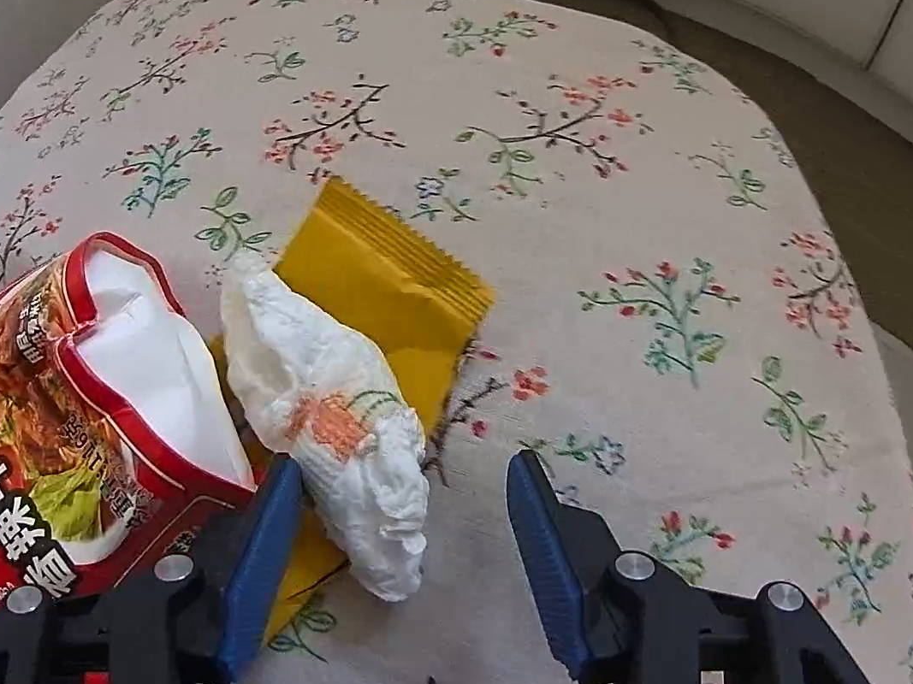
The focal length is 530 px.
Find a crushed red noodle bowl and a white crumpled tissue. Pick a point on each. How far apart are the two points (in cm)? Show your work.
Crushed red noodle bowl: at (56, 422), depth ~ 9.2 cm
White crumpled tissue: at (329, 422), depth ~ 11.4 cm
Offset in the image plane ~ 5.6 cm
Depth offset = 11.4 - 9.2 = 2.2 cm
Total distance = sqrt(offset in the image plane**2 + depth offset**2) = sqrt(5.6**2 + 2.2**2) = 6.0 cm
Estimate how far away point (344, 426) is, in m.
0.115
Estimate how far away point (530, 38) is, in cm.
20.2
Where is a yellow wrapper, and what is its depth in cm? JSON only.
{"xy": [389, 293], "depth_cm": 13.8}
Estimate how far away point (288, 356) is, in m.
0.115
